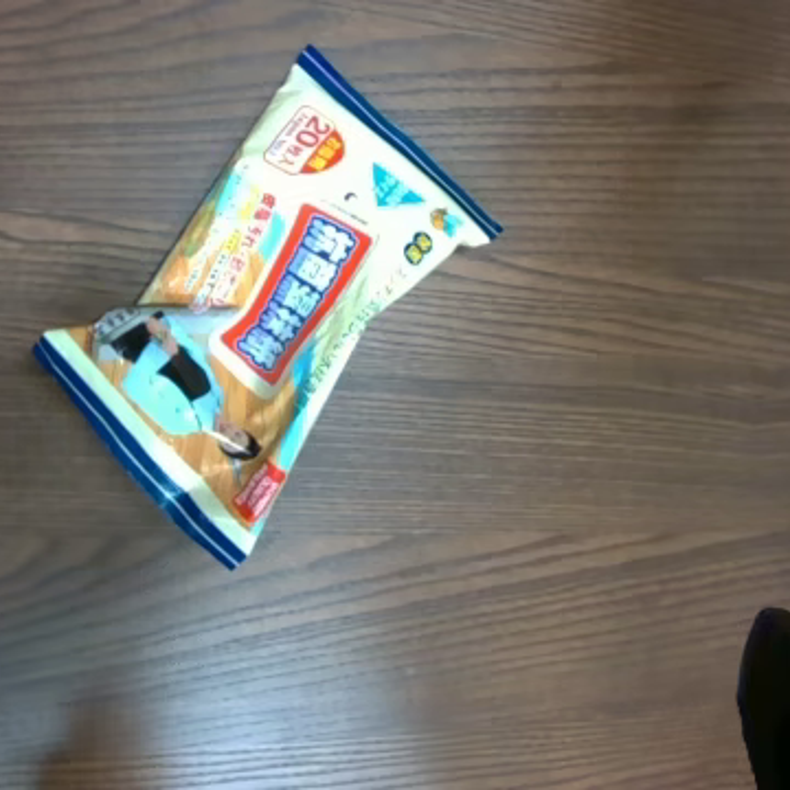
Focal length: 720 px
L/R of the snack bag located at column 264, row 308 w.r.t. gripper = left
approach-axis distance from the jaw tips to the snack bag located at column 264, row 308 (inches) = 10.3
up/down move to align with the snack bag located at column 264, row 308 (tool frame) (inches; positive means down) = 1.7
